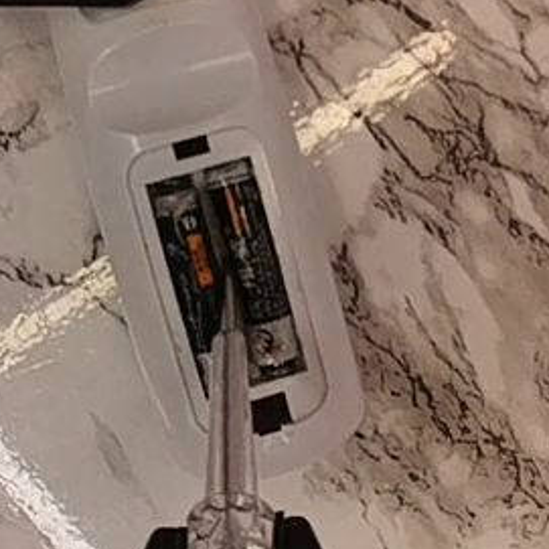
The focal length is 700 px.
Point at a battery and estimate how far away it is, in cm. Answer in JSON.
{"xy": [233, 189], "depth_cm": 13.7}
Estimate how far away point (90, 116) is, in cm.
13.7
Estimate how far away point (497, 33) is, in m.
0.158
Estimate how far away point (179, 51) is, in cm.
13.3
